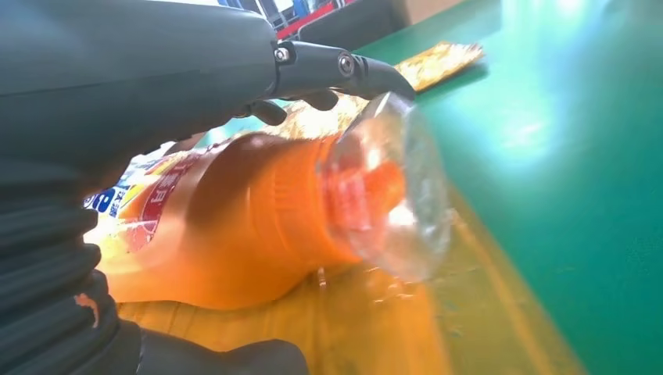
Is the point at (340, 16) more distant from the camera than 32 cm? Yes or no?
Answer: yes
